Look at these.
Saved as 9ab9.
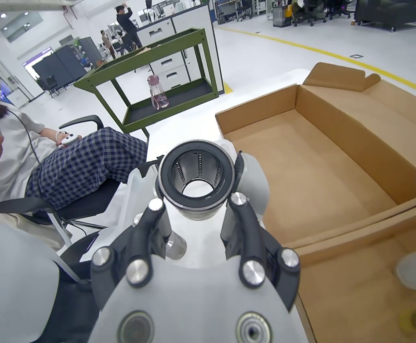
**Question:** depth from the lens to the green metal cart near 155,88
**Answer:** 108.1 cm, roughly.

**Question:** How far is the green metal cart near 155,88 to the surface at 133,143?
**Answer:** ~65.1 cm

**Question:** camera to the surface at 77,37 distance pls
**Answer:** It's roughly 462.5 cm from the lens.

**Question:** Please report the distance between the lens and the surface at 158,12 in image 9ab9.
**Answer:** Roughly 451.5 cm.

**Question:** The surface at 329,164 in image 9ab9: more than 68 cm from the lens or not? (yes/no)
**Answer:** No.

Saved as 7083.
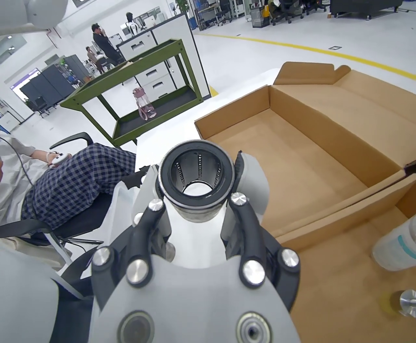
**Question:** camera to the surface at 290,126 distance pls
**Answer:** Approximately 35.6 cm.

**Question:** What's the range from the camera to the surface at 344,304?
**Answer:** 15.8 cm from the camera.

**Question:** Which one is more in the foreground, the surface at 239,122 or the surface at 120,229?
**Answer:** the surface at 120,229

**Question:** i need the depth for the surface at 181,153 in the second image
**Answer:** Its depth is about 11.6 cm.

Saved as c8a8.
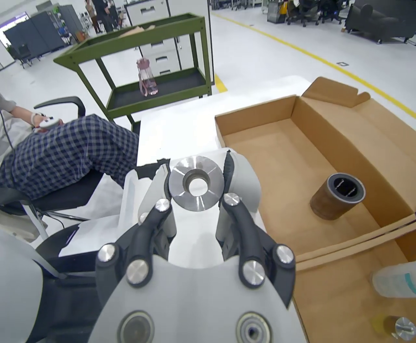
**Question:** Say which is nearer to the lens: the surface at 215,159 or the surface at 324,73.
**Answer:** It's the surface at 215,159.

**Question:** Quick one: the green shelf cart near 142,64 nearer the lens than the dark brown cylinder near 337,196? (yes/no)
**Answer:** No.

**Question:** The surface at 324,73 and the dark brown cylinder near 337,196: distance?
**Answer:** Close to 220.5 cm.

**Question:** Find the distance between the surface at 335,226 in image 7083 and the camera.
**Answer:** Approximately 17.7 cm.

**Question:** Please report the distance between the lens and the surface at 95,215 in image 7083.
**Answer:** 60.9 cm or so.

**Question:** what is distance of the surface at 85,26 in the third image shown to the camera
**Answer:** The depth is 439.6 cm.

